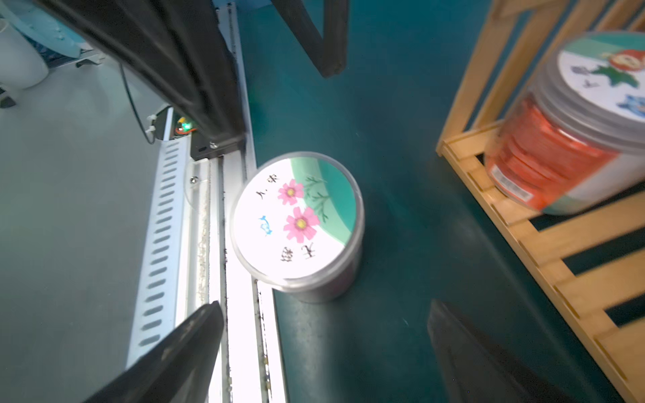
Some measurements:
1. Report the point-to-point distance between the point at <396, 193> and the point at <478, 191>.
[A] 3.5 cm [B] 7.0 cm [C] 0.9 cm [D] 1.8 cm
B
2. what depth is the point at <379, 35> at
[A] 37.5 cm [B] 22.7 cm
A
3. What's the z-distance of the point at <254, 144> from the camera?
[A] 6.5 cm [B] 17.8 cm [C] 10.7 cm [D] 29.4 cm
D
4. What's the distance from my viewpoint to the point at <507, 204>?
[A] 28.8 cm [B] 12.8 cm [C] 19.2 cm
C
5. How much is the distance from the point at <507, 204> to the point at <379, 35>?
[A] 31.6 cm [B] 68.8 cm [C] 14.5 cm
A
